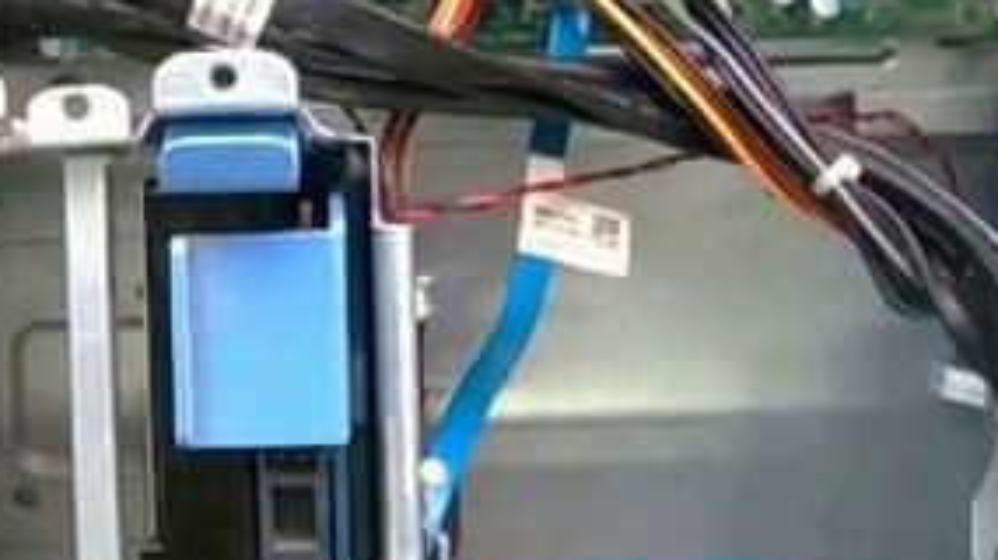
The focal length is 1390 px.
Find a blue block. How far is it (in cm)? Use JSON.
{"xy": [260, 299], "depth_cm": 16.9}
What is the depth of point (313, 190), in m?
0.177
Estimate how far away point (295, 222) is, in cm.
17.4
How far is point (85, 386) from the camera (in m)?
0.172
